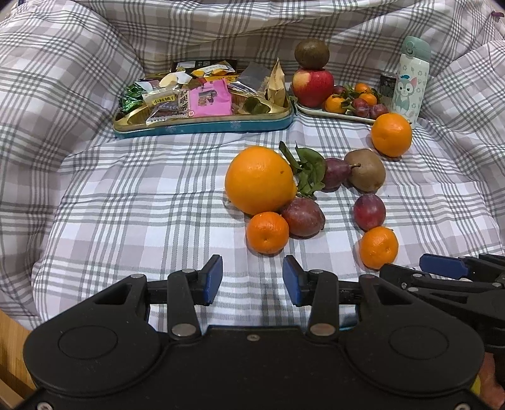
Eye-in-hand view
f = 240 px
Considering only width, is the small mandarin too wide to pass between fingers opened to 0.7 in? Reply YES or NO. YES
Quick check: is the purple plum more than 0.89 in wide? Reply YES or NO. YES
